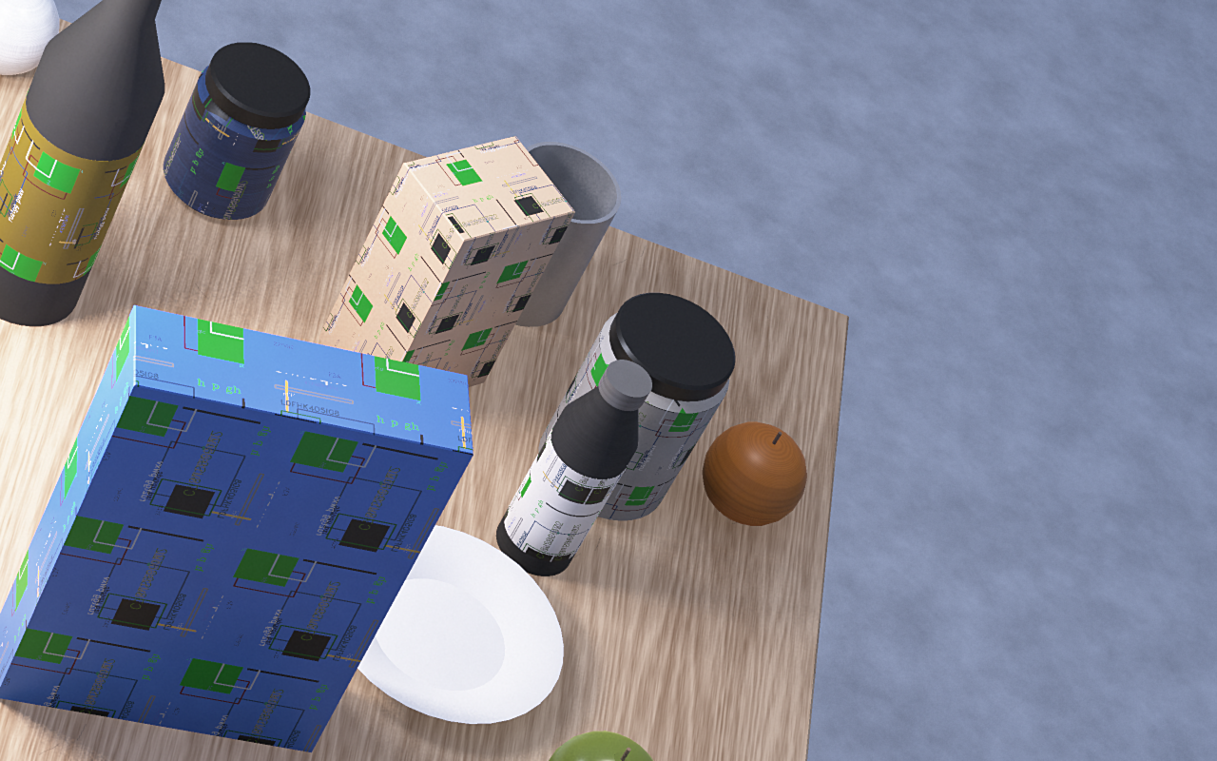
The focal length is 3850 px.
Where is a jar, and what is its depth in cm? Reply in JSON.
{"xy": [237, 131], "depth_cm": 246.6}
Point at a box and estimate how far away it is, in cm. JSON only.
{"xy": [230, 530], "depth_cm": 210.3}
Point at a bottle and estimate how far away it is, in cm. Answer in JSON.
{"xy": [575, 472], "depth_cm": 235.5}
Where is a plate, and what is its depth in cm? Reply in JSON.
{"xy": [467, 635], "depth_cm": 235.9}
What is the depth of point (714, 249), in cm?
367.7
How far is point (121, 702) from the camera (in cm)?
220.6
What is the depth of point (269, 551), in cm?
211.8
